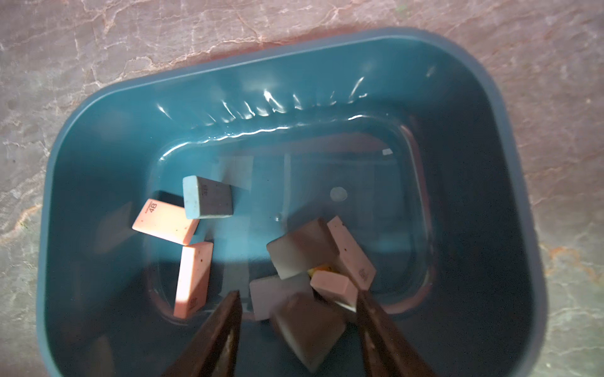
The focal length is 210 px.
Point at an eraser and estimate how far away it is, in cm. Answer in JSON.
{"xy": [162, 220], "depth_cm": 16.5}
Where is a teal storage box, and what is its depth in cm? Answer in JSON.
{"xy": [359, 127], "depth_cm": 16.3}
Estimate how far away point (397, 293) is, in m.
0.15
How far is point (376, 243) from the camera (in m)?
0.15
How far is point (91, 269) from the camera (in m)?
0.14
